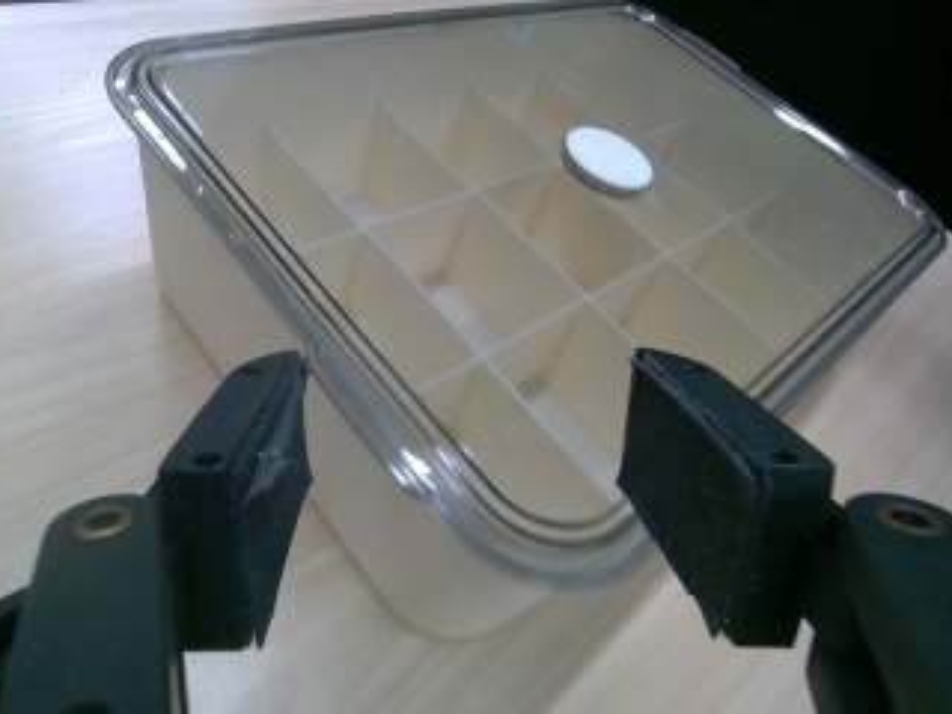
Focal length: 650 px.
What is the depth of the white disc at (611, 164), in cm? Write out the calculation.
Physical size ≈ 3.4 cm
Edges: (567, 138), (646, 186)
Apparent size = √((646 − 567)² + (186 − 138)²) = 92 px
Depth = focal length × physical size / apparent size = 650 × 3.4 / 92 = 24.0 cm
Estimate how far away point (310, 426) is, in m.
0.184
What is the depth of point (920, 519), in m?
0.066
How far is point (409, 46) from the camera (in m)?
0.270
